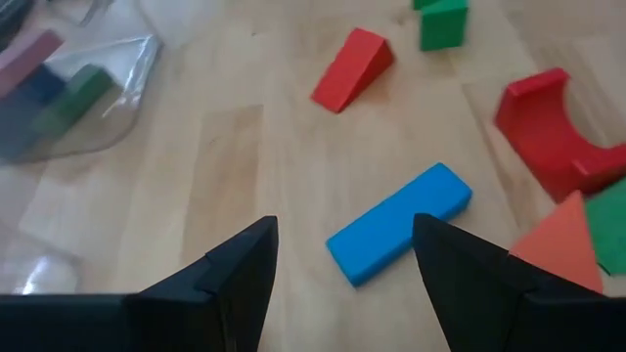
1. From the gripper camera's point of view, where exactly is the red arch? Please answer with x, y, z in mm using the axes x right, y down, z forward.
122, -24, 164
